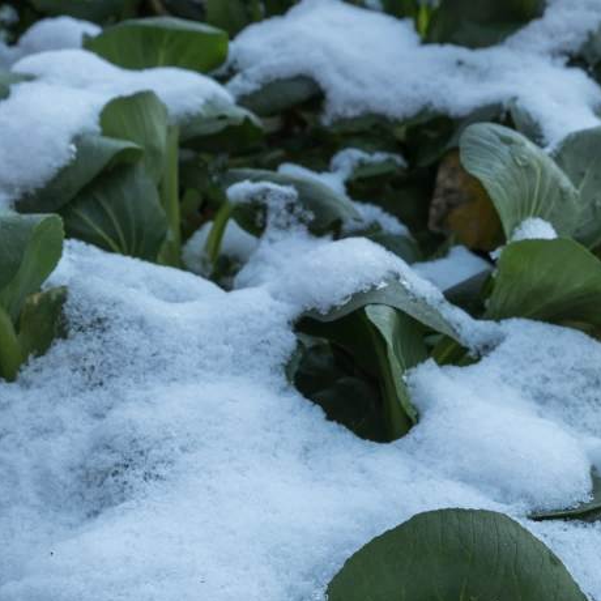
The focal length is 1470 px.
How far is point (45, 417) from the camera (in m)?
0.637
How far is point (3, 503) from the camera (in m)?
0.609
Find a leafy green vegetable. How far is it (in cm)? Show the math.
Location: (463, 576)
Opposite edges: (346, 563), (587, 600)
Apparent span = √((587 − 346)² + (600 − 563)²) = 244 px
Actual span ≈ 8.5 cm
Depth = focal length × actual span ÷ apparent span = 1470 × 8.5 ÷ 244 = 51.2 cm
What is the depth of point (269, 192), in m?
0.762
